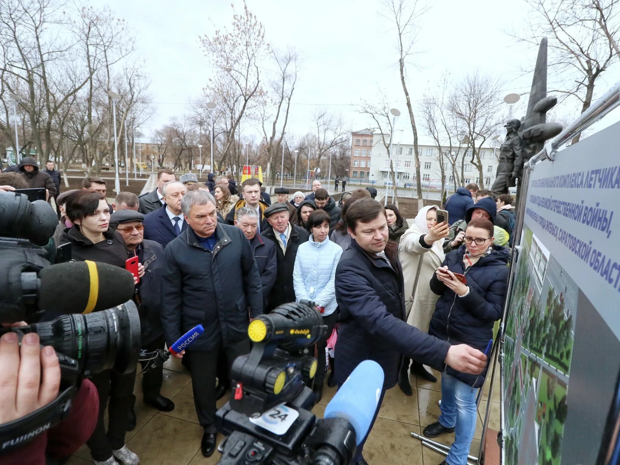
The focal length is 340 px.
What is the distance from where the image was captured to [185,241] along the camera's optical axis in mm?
2785

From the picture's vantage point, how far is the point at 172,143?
55.3 meters

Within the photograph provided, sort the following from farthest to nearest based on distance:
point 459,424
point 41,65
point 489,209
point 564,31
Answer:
point 41,65 → point 564,31 → point 489,209 → point 459,424

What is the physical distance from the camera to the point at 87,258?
2.59m

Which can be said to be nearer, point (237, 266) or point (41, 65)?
point (237, 266)

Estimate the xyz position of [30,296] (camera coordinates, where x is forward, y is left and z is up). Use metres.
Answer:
(0.84, 0.67, -0.15)

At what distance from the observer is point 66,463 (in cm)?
277

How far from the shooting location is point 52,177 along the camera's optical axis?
11663 mm

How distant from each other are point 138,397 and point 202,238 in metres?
2.10

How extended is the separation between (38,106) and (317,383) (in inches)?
1032

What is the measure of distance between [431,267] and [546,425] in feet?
8.83

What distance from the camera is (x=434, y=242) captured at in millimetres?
3649

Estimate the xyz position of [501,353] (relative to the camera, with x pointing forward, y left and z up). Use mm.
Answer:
(2275, -1309, -825)

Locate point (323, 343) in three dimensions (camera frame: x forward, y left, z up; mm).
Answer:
(3729, -155, -1216)

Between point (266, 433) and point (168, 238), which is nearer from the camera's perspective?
point (266, 433)

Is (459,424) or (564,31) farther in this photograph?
(564,31)

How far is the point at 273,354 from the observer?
1.01 metres

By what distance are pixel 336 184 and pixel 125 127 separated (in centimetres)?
2056

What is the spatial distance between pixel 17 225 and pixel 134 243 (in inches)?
85.2

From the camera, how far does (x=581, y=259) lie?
2.78 feet

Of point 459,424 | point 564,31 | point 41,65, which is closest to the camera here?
point 459,424

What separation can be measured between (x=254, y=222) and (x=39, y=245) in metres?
2.75

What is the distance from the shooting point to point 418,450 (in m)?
2.98
